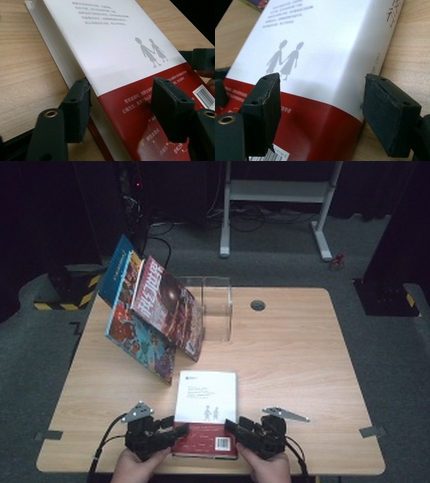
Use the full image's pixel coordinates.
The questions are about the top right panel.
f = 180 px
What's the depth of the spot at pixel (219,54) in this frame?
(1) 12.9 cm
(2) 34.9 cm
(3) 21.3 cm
(2) 34.9 cm
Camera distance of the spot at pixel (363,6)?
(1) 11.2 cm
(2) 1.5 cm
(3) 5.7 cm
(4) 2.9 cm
(1) 11.2 cm
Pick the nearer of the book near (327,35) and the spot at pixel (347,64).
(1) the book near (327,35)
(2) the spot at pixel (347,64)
(2) the spot at pixel (347,64)
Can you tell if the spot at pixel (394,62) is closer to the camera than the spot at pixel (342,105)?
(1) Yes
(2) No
(2) No
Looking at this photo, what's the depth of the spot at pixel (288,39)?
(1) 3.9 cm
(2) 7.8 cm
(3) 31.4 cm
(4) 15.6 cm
(4) 15.6 cm
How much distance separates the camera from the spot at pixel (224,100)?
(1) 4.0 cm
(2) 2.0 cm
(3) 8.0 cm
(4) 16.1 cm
(4) 16.1 cm
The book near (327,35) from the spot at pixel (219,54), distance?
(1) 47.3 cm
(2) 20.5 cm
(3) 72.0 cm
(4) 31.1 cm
(4) 31.1 cm
